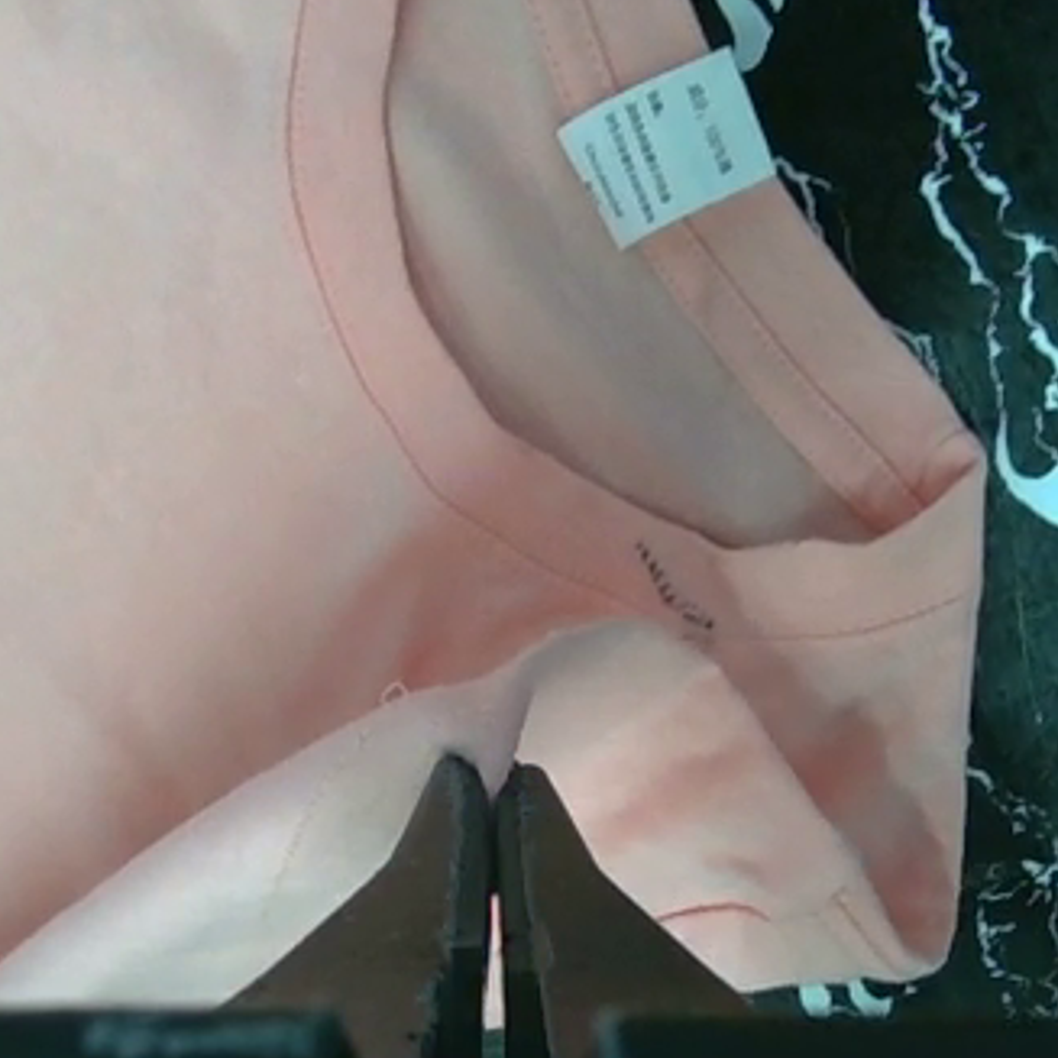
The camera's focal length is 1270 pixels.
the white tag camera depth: 23 centimetres
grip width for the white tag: 3 centimetres
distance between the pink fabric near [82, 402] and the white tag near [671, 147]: 14 centimetres
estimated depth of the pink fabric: 28 centimetres
